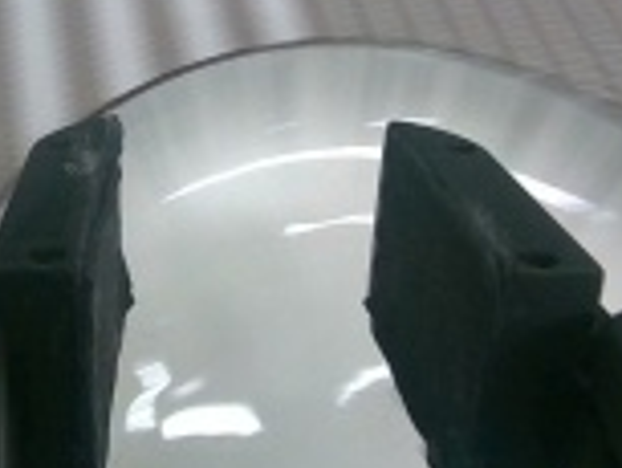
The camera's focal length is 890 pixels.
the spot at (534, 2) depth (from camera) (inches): 11
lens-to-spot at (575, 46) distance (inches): 10
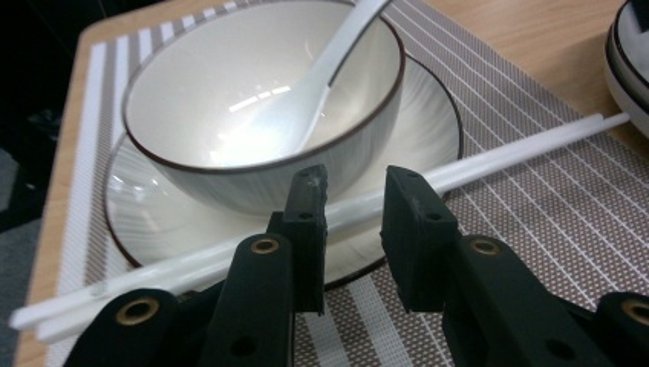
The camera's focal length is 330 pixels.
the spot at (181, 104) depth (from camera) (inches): 6
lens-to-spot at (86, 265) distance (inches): 7
